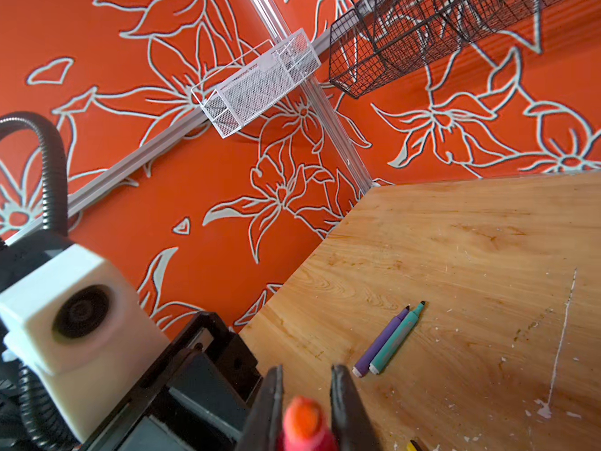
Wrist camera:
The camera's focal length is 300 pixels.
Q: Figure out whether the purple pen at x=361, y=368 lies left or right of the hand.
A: Right
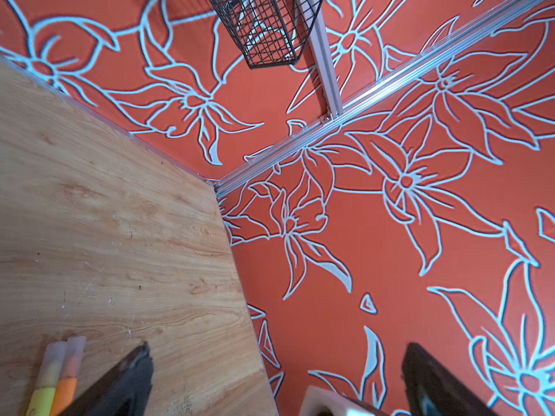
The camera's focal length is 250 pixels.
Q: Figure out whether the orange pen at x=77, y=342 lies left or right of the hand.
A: Left
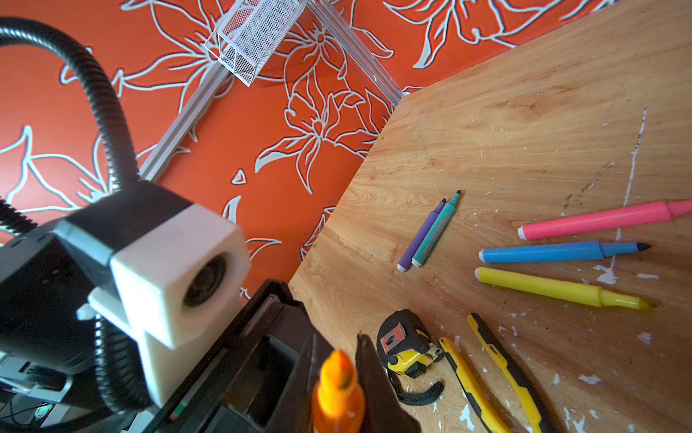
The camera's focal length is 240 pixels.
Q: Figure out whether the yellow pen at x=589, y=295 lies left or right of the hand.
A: Right
